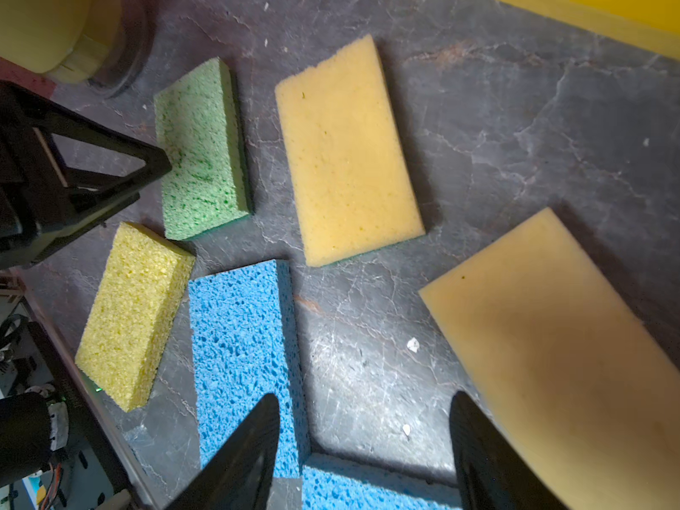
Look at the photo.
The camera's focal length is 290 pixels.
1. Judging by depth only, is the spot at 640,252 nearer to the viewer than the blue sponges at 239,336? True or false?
True.
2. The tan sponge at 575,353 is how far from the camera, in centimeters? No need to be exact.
That's 11 centimeters.
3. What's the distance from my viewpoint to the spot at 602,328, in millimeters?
Depth: 111 millimeters.
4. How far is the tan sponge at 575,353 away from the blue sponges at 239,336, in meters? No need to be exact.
~0.18 meters
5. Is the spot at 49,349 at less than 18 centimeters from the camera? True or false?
False.
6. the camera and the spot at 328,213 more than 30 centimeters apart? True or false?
False.
